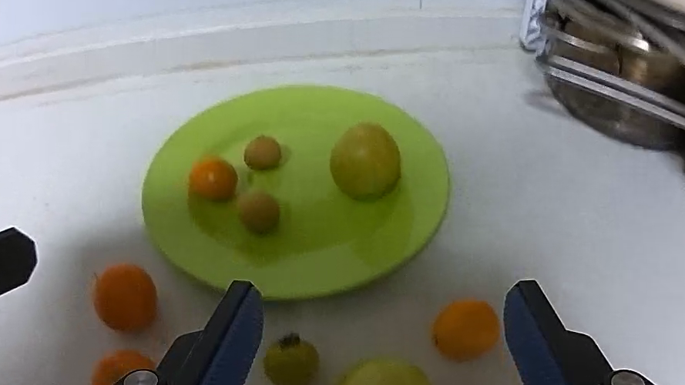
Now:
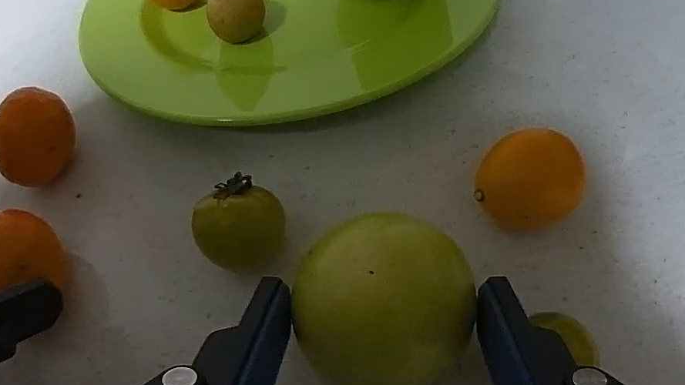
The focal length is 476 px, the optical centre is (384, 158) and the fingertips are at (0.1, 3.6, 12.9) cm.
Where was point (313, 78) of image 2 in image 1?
[323, 266]
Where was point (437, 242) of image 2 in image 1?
[414, 372]
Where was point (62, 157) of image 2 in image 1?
[150, 314]
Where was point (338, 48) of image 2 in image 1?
[339, 242]
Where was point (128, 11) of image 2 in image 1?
[177, 197]
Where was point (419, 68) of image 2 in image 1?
[396, 259]
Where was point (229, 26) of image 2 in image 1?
[256, 224]
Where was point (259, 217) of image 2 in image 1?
[306, 360]
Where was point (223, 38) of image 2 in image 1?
[253, 232]
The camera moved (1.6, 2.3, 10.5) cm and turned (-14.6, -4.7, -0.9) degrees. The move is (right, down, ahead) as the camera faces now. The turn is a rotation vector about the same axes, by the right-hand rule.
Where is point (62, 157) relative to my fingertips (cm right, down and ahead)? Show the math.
In image 1: (150, 314)
Lens distortion: too large to triangulate
Depth by eye ≈ 16.4 cm
Right of the camera ≈ -13.3 cm
Down from the camera ≈ 0.0 cm
From the fingertips = (right, down, depth) - fingertips = (-13.3, 0.0, 16.4) - (0.1, 3.6, 12.9) = (-13.4, -3.6, 3.5) cm
Is that point where the fingertips would close? no
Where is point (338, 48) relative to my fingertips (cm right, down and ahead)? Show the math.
In image 1: (339, 242)
Lens distortion: small
With the camera's turn undone = (339, 242) rotated by (14.6, 4.7, 0.9) degrees = (378, 119)
Disparity in y = 119 - 48 = 71 px
Pixels from centre = 119 - 158 = -39 px
Depth = (focal length × move down - pixels from centre × move ahead) / disparity = (476 × 2.3 - (-39) × 10.5) / 71 = (1094.8 - (-409.5)) / 71 = 1504.3 / 71 = 21.2 cm
Right of the camera = (x - centre x) × depth / focal length = (338 - 384) × 21.2 / 476 = -2.0 cm
Down from the camera = (y - centre y) × depth / focal length = (48 - 158) × 21.2 / 476 = -4.9 cm
From the fingertips = (right, down, depth) - fingertips = (-2.0, -4.9, 21.2) - (0.1, 3.6, 12.9) = (-2.1, -8.5, 8.3) cm
Is that point where the fingertips would close? no
